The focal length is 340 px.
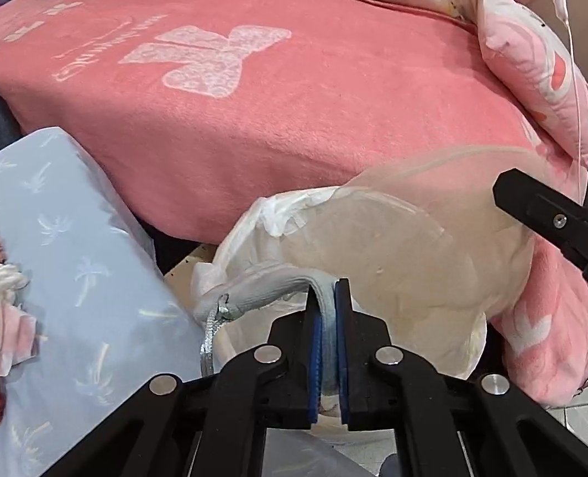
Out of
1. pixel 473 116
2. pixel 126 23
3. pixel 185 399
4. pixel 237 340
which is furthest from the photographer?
pixel 126 23

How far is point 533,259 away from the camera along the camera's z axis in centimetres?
36.5

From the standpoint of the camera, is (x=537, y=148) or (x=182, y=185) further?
(x=537, y=148)

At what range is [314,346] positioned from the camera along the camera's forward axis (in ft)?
0.296

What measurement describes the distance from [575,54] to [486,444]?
1.083 m

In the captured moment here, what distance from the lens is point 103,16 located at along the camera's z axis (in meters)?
0.552

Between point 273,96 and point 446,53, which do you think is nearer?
point 273,96

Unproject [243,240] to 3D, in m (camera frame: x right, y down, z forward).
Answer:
(-0.046, 0.002, 0.305)

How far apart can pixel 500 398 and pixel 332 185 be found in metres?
0.342

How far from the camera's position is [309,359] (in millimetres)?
85

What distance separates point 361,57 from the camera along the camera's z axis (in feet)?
1.660

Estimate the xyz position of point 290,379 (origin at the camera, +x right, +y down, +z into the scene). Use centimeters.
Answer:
(-0.2, 3.5, 8.0)

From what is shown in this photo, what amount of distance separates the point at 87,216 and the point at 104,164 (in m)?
0.195

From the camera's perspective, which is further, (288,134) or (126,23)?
(126,23)

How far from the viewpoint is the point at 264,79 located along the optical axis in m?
0.427

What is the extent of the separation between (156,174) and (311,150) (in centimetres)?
23.2

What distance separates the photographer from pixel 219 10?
1.929 feet

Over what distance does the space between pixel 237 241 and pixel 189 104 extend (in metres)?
0.198

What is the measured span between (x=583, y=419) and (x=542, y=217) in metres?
0.737

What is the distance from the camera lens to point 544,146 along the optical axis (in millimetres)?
560

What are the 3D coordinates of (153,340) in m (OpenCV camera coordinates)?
(-0.114, 0.084, 0.251)

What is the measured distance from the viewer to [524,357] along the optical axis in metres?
0.410

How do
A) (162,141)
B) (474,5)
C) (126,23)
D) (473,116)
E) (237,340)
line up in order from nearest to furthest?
(237,340) < (162,141) < (473,116) < (126,23) < (474,5)
